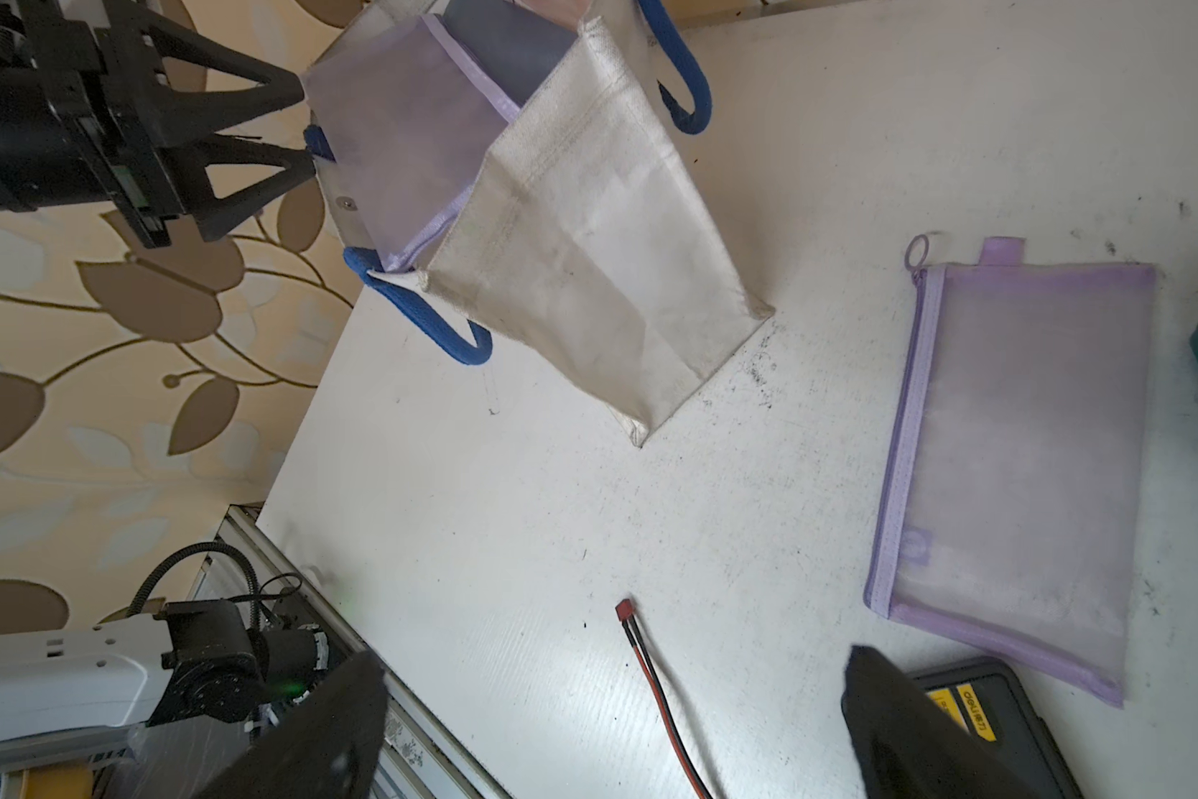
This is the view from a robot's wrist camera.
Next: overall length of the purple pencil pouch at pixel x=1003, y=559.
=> Probably 22.3 centimetres.
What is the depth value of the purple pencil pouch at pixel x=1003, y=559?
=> 28.1 centimetres or so.
